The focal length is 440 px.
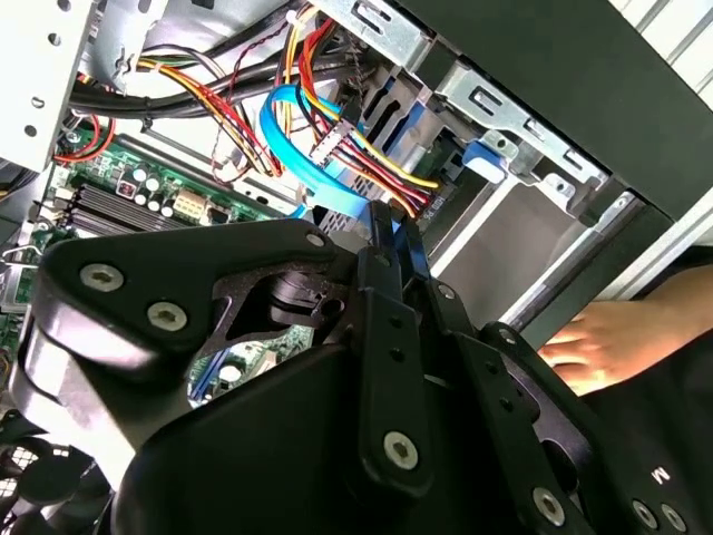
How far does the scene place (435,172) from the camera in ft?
0.58

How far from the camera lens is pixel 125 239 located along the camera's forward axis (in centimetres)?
8.1

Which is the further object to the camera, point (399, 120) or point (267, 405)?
point (399, 120)

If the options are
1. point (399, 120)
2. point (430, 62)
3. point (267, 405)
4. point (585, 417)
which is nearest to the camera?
point (267, 405)

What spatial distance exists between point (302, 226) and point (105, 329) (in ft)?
0.20

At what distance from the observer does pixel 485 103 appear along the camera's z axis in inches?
5.75

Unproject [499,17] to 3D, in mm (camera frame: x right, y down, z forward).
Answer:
(42, -73, 128)

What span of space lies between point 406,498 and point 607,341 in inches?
17.41

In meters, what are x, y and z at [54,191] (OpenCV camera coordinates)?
(-0.194, -0.048, 0.282)

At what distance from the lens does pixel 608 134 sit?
155 mm

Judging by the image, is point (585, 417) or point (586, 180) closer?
point (585, 417)

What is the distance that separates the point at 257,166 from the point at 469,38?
0.14 meters

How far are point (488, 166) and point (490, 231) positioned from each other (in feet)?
0.37

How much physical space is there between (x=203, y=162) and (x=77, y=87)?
0.10 m

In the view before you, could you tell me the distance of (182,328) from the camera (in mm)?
70

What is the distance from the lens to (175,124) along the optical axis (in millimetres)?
288

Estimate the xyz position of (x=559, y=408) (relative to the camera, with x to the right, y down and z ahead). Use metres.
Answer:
(0.047, 0.033, 0.101)

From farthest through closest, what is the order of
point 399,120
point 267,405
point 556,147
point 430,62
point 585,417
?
1. point 399,120
2. point 556,147
3. point 430,62
4. point 585,417
5. point 267,405

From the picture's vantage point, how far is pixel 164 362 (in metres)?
0.07

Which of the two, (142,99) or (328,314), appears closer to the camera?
(328,314)

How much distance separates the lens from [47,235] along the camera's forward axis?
1.002 ft

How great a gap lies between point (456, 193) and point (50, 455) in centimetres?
34.6

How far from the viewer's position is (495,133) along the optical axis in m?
0.16
